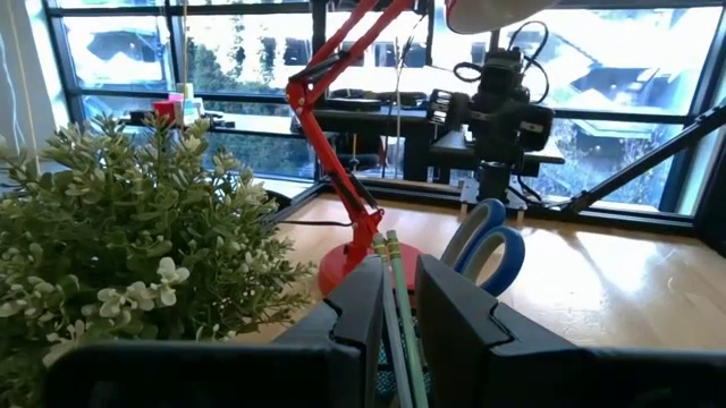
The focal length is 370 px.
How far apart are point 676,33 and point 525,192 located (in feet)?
9.367

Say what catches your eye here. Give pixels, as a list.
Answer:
- pens [403, 296]

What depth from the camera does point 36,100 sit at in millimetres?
3735

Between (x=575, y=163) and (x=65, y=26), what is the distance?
5.064m

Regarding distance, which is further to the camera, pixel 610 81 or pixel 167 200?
pixel 610 81

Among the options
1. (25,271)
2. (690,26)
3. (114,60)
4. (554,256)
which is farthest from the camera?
(114,60)

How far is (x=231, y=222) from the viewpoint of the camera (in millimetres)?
220

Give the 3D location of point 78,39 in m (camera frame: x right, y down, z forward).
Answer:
(-2.946, -1.734, 3.725)

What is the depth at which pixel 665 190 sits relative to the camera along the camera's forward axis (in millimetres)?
2966

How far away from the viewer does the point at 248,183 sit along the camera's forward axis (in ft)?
0.774

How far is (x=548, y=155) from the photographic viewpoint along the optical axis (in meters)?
0.939

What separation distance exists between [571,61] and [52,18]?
495.3 cm

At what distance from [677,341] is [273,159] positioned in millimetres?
3058

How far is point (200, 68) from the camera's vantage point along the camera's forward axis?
3.501m

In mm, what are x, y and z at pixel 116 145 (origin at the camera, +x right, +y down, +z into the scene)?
(-132, -33, 192)

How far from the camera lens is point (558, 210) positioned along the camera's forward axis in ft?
2.307

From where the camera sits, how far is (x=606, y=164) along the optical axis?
9.524 feet

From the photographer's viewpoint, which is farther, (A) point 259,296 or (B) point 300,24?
(B) point 300,24
